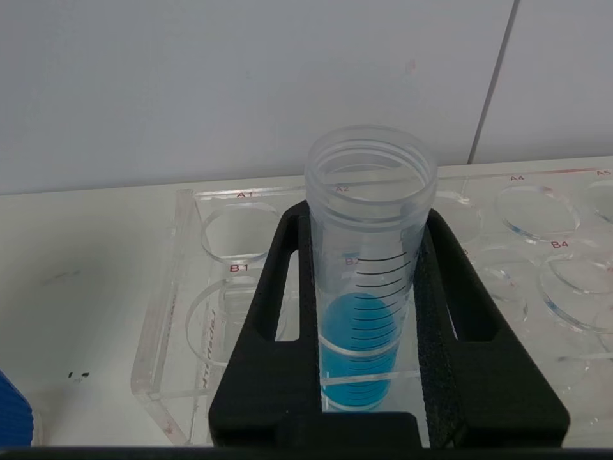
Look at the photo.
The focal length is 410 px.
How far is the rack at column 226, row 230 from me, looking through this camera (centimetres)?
The rack at column 226, row 230 sits about 25.9 cm away.
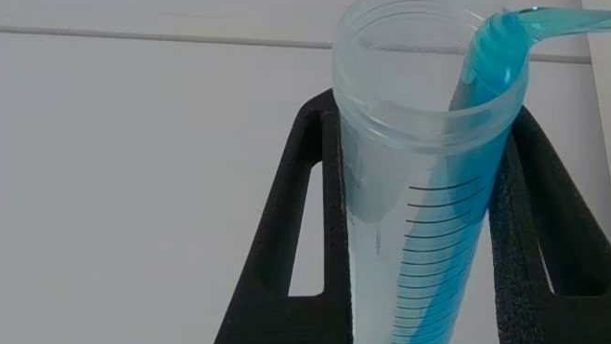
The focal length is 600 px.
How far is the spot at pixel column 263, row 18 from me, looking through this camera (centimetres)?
The spot at pixel column 263, row 18 sits about 43.8 cm away.
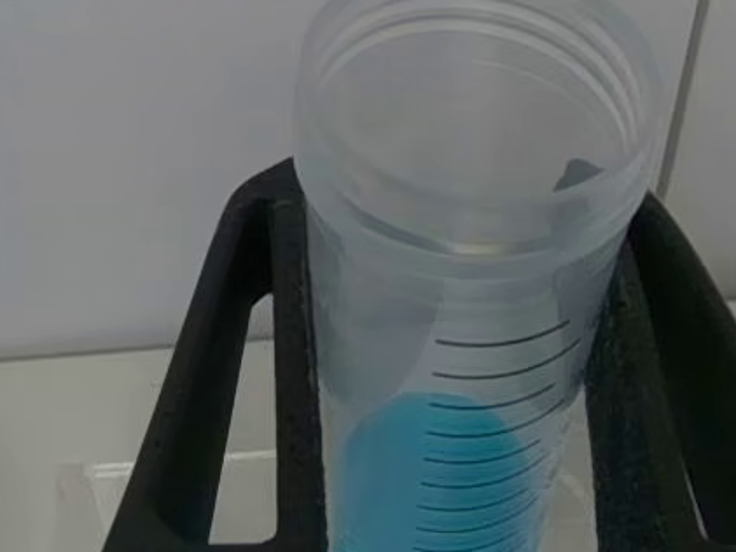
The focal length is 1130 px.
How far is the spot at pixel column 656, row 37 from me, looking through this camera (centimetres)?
The spot at pixel column 656, row 37 sits about 31.8 cm away.
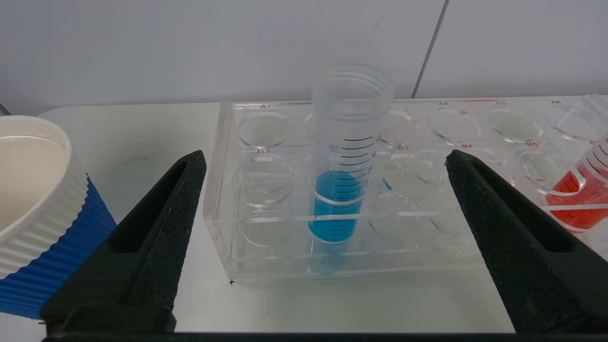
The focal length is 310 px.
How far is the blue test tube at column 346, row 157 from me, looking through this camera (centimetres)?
The blue test tube at column 346, row 157 sits about 12.8 cm away.
